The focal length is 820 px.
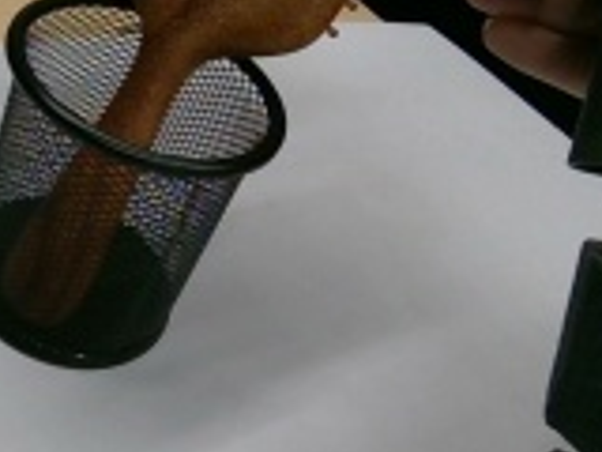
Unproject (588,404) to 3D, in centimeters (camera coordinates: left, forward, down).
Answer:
(-2.8, 8.9, 1.8)

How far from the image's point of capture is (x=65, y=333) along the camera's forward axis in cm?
26.9

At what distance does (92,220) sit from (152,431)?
8.3cm

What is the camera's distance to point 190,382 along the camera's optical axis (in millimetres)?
299

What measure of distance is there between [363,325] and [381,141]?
0.527 feet

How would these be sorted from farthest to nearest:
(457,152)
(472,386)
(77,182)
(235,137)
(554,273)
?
1. (457,152)
2. (554,273)
3. (472,386)
4. (235,137)
5. (77,182)

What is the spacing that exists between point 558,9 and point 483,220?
0.207 metres

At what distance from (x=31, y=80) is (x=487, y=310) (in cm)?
27.1

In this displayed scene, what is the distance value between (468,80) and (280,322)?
32.9cm

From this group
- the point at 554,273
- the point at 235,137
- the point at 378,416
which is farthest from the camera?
the point at 554,273

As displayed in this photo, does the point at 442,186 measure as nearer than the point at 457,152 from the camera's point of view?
Yes

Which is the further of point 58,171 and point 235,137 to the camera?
point 235,137

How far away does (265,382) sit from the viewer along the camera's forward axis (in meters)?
0.318

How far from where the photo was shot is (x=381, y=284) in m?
0.398

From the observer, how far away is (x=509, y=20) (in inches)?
11.54

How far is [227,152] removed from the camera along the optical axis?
0.286m

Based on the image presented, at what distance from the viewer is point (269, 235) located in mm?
385

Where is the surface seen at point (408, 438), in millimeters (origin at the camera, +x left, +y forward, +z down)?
(-40, 332, 83)

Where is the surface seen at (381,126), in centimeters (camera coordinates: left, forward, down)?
(-4.4, 51.2, -5.9)

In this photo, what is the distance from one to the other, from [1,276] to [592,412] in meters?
0.214

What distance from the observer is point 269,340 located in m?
0.335

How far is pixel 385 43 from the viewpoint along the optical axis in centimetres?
60.6

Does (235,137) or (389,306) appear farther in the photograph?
(389,306)
